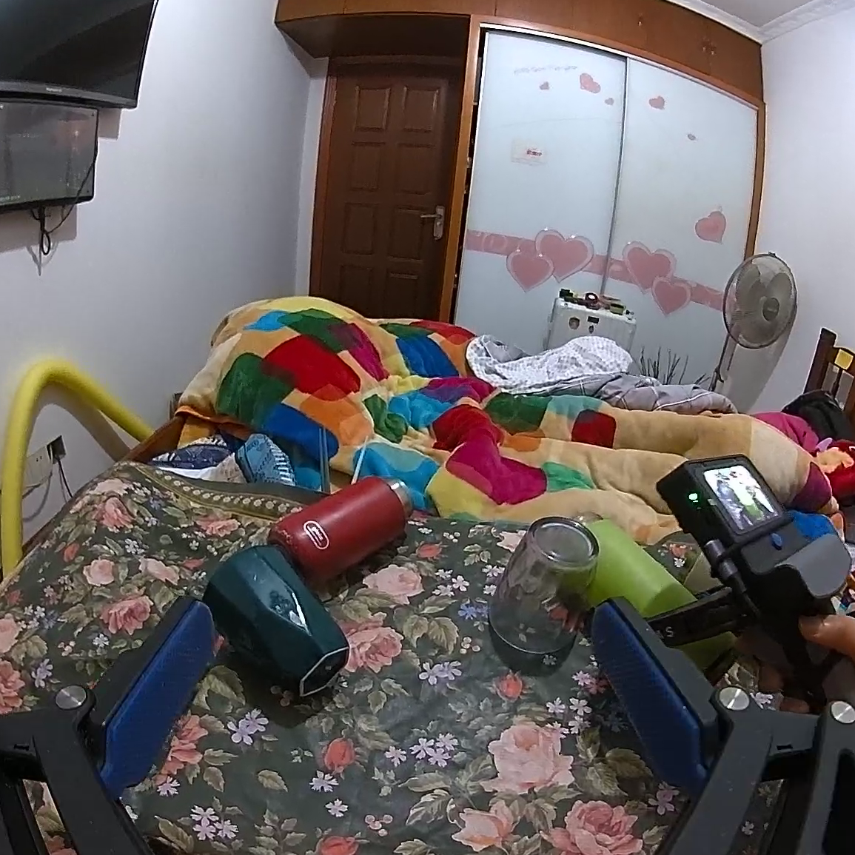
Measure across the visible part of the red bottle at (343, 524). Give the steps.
Physical size ≈ 6.0 cm
Edges: (325, 496), (365, 559)
Apparent size = √((365 - 325)² + (559 - 496)²) = 75 px
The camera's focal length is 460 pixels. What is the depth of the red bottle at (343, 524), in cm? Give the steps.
Depth = focal length × physical size / apparent size = 460 × 6.0 / 75 = 36.8 cm
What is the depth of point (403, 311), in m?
2.712
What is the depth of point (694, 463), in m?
0.228
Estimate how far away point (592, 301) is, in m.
1.758
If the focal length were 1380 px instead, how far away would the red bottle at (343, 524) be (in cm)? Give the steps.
Depth = focal length × physical size / apparent size = 1380 × 6.0 / 75 = 110.4 cm
